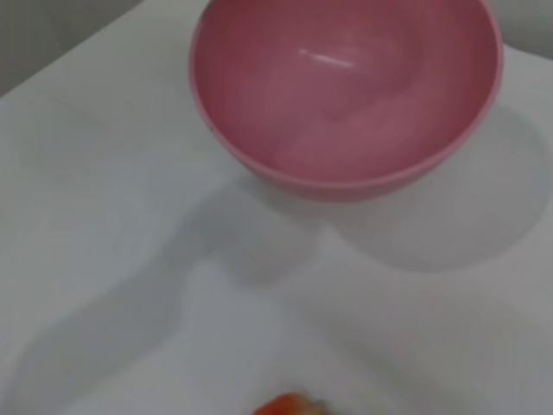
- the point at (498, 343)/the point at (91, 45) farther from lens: The point at (91, 45)
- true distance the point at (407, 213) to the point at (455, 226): 3.2 centimeters
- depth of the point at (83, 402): 31.8 centimeters
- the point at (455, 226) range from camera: 33.7 centimeters
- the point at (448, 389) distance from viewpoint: 27.5 centimeters
